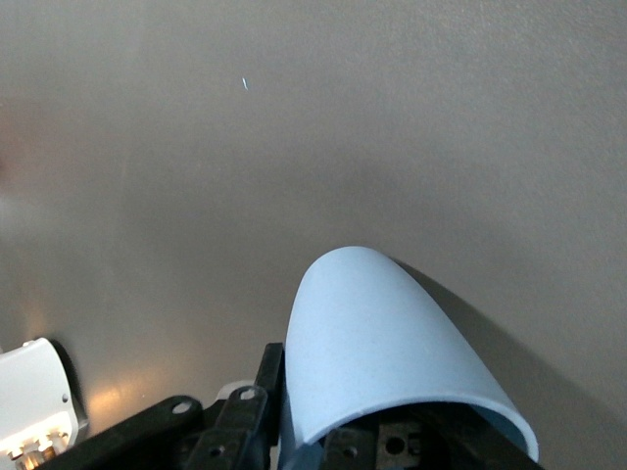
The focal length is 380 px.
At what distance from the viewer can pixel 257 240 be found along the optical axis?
269mm

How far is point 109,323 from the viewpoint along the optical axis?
0.437 metres

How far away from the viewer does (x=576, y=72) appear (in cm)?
14.7

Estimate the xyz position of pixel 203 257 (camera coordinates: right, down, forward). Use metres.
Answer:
(-0.092, 0.015, 0.309)

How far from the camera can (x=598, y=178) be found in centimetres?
14.7

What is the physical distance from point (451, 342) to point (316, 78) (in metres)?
0.167

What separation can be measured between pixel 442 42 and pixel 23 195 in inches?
25.18

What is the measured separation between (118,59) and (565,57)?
14.32 inches

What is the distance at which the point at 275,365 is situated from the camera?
0.465ft

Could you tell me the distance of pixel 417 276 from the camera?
19.8 centimetres

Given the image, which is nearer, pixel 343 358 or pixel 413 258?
pixel 343 358

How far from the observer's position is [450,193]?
0.599ft

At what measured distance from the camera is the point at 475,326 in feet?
0.599

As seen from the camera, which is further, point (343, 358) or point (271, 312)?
point (271, 312)

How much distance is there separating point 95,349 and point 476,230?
479 millimetres

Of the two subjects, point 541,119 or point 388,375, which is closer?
point 388,375

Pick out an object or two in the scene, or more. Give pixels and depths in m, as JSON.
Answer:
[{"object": "cup", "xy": [381, 344], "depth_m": 0.116}]

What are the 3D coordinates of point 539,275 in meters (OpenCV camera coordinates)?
(0.096, 0.016, 0.163)
